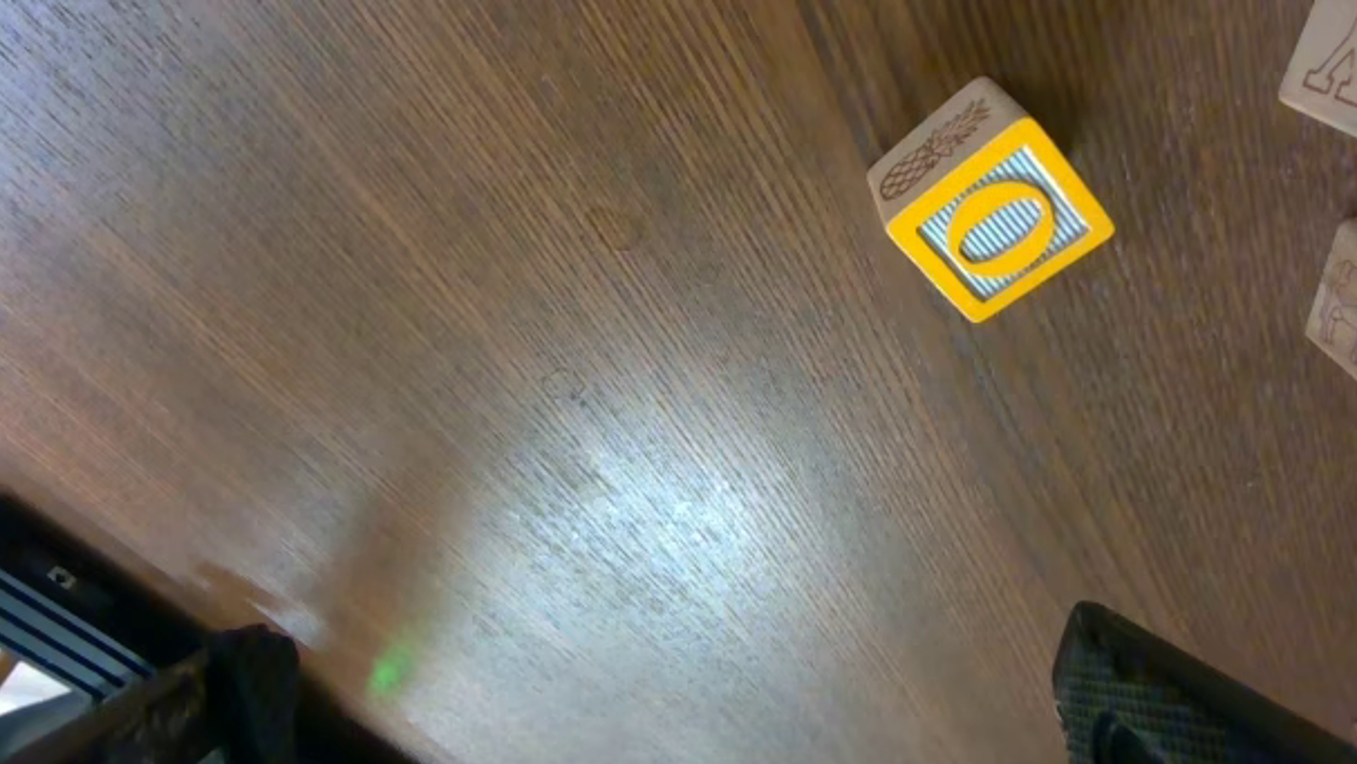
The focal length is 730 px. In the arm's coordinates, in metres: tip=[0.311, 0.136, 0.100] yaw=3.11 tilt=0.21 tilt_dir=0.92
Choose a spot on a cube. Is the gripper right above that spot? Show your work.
Cube: pixel (1326, 79)
Where the gripper would land: (704, 288)
Gap right in the image ≈ 0.110 m
Gap up in the image ≈ 0.056 m
Image right, in the arm's axes = (cos(yaw), sin(yaw)) = (cos(3.11), sin(3.11)) = (-1.000, 0.032)
Image up, in the arm's axes = (-sin(yaw), cos(yaw)) = (-0.032, -1.000)
Move = gap right · image right + gap up · image up = 0.110 · (-1.000, 0.032) + 0.056 · (-0.032, -1.000) = (-0.112, -0.052) m
Goal = tip + move = (0.311, 0.136) + (-0.112, -0.052) = (0.199, 0.084) m
Length of the move = √((-0.112)² + (-0.052)²) = 0.123 m
Lined up (within 0.02 m)? 0.123 ≥ 0.02, so no
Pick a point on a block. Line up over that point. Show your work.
Block: pixel (993, 213)
Where the gripper would land: (704, 288)
Gap right in the image ≈ 0.054 m
Gap up in the image ≈ 0.034 m
Image right, in the arm's axes = (cos(yaw), sin(yaw)) = (cos(3.11), sin(3.11)) = (-1.000, 0.032)
Image up, in the arm's axes = (-sin(yaw), cos(yaw)) = (-0.032, -1.000)
Move = gap right · image right + gap up · image up = 0.054 · (-1.000, 0.032) + 0.034 · (-0.032, -1.000) = (-0.055, -0.032) m
Goal = tip + move = (0.311, 0.136) + (-0.055, -0.032) = (0.256, 0.104) m
Length of the move = √((-0.055)² + (-0.032)²) = 0.064 m
Lined up before the move (within 0.02 m)? 0.064 ≥ 0.02, so no
